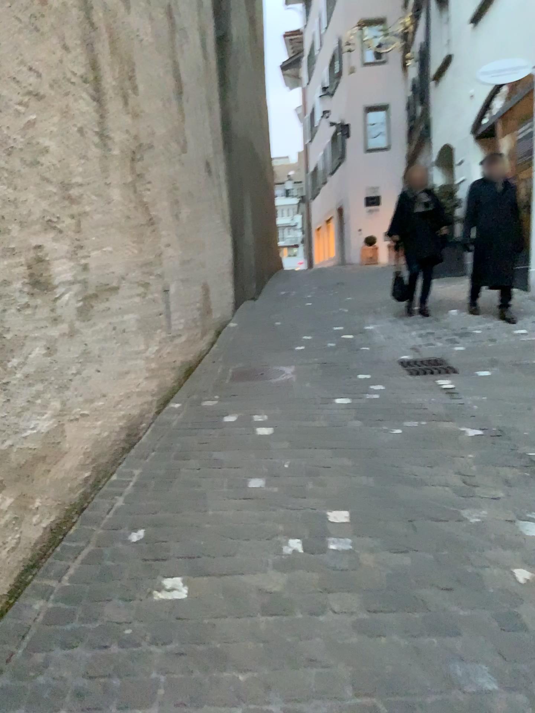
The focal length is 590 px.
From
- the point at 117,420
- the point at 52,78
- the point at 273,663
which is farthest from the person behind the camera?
the point at 117,420

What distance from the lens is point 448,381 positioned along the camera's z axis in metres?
4.21

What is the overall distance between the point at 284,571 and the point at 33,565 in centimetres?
87

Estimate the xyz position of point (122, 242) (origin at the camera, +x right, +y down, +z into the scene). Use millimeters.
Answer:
(-778, -576, 3211)

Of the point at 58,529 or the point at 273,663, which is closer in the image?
the point at 273,663

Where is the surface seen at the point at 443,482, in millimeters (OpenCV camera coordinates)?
(801, 604, 2689)

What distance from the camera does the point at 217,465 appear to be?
2939 mm

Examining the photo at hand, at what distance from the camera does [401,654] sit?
1.66 m

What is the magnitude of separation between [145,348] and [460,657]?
2.46m

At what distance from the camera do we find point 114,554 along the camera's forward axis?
7.07 feet

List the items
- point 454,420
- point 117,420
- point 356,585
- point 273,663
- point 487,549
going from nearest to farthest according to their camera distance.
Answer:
point 273,663 < point 356,585 < point 487,549 < point 117,420 < point 454,420

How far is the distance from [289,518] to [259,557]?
307mm

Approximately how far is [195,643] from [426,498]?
123cm

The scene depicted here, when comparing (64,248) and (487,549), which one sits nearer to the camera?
(487,549)

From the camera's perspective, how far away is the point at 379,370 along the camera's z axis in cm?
457

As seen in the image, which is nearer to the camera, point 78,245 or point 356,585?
point 356,585

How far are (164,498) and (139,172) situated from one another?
6.68 ft

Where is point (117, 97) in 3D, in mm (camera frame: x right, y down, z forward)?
(-829, -1395, 3295)

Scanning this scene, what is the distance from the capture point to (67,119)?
2551mm

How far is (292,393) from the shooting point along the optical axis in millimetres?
4098

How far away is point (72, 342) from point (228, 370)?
7.76 feet

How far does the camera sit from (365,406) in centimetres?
376

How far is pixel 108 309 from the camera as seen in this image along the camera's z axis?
2957 mm
